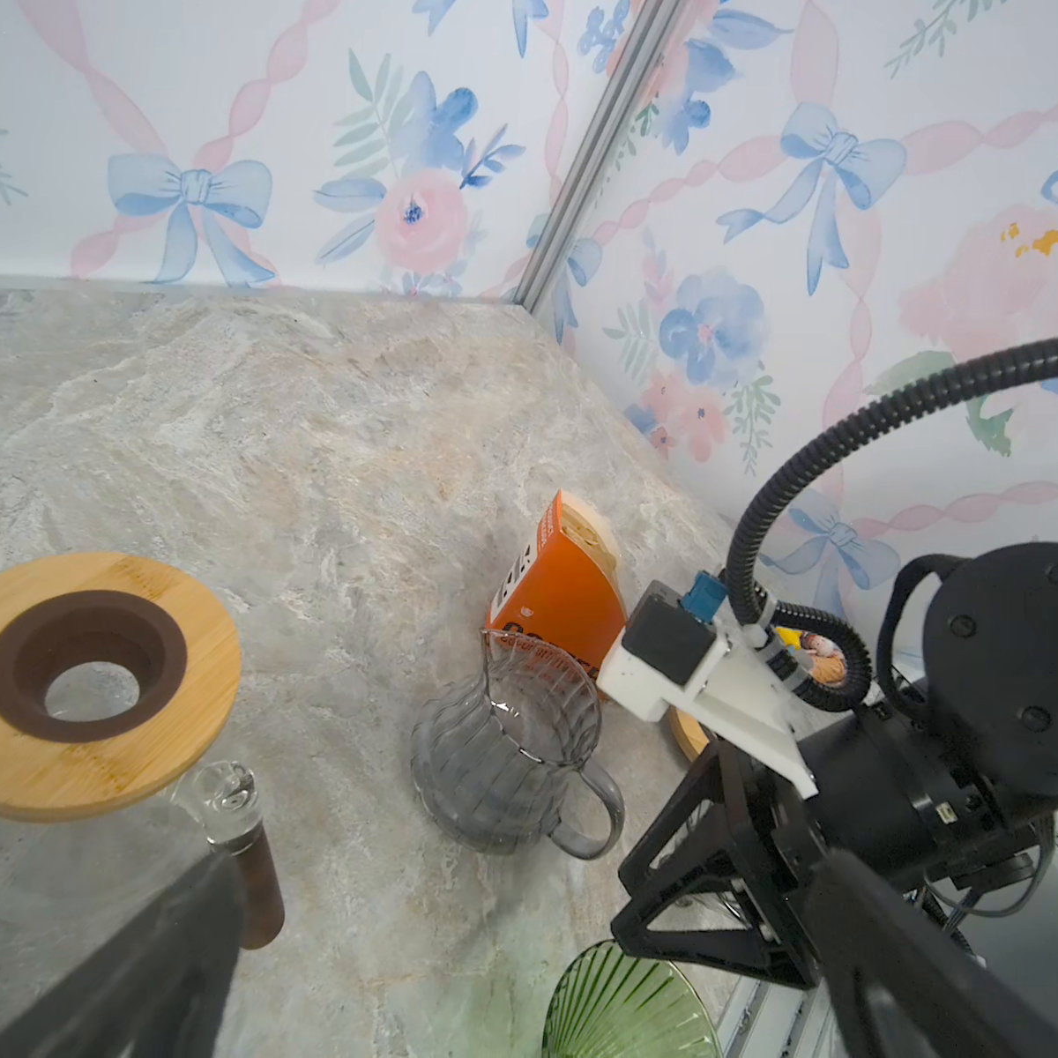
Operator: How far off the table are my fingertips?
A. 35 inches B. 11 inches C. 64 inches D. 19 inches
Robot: B
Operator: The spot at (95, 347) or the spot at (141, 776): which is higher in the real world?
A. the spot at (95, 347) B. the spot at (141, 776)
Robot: B
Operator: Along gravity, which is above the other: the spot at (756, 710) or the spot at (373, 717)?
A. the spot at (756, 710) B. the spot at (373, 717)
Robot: A
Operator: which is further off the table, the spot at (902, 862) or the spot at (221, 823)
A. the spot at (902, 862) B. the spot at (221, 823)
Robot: A
